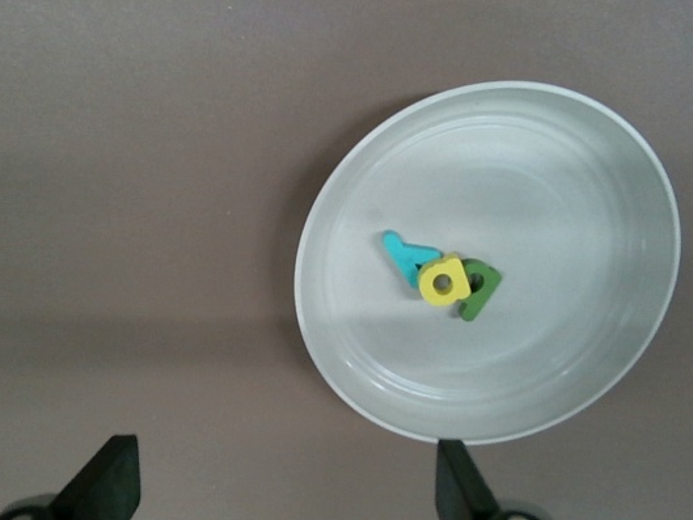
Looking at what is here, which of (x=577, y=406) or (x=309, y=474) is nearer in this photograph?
(x=577, y=406)

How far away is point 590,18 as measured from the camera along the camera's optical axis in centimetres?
24.8

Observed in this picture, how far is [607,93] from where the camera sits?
260mm

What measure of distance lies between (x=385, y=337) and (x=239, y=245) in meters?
0.097

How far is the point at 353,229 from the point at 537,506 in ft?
0.773

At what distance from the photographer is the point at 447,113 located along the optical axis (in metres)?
0.244

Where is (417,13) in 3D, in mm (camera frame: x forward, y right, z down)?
(241, 33, -116)

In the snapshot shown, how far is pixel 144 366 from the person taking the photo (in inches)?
11.44

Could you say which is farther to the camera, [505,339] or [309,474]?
[309,474]

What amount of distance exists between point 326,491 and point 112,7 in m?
0.303

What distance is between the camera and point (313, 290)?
0.266 meters

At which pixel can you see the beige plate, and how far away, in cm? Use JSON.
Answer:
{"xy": [533, 160], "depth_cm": 26.2}

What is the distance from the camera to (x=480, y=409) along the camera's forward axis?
0.992 ft

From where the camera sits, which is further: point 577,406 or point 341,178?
point 577,406

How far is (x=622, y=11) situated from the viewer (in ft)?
0.813

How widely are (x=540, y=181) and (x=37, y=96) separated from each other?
0.255 m

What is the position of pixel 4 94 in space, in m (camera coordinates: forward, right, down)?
(0.238, -0.166, -0.080)

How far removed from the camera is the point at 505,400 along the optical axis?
0.303 metres
